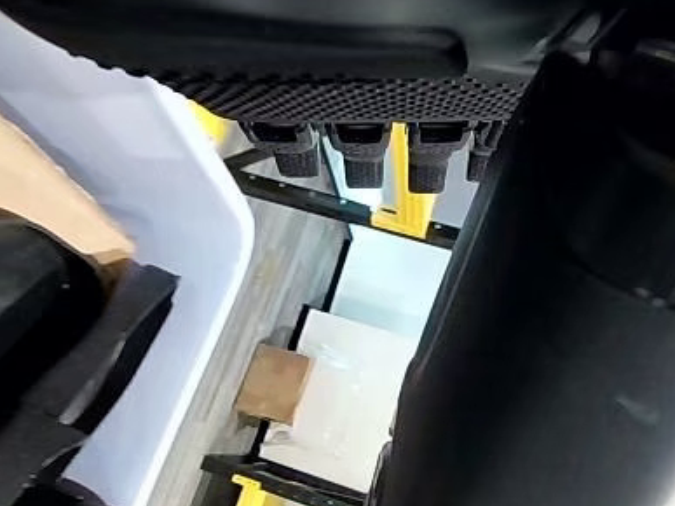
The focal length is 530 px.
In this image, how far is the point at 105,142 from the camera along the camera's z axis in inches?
14.40

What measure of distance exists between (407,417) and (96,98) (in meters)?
0.309

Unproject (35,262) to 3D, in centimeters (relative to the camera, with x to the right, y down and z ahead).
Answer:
(-17.3, 0.5, 32.9)

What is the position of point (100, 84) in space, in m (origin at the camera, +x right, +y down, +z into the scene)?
(-0.133, -0.096, 0.312)

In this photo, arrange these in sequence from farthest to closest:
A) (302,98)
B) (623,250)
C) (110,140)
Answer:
(110,140) → (302,98) → (623,250)

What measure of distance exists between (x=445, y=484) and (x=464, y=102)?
60 mm

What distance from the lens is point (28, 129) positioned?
0.360 m

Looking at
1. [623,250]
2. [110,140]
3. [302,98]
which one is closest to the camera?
[623,250]

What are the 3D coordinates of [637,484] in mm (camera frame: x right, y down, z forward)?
(37, 29, 63)

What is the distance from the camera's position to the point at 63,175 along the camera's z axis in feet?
1.101

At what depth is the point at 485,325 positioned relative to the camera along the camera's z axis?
0.063 m

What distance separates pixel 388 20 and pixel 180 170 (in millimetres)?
354

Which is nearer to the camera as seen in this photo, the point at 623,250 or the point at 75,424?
the point at 623,250

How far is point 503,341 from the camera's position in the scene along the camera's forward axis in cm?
6.2

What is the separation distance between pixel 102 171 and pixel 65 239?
0.240 ft

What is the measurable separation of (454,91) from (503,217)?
0.031m

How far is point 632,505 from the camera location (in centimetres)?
6.4

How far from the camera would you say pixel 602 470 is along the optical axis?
0.063 m

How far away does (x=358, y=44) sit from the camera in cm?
6.0

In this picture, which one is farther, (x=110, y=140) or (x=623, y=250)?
(x=110, y=140)

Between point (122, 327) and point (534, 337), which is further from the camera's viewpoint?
point (122, 327)

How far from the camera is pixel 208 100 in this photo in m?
0.088
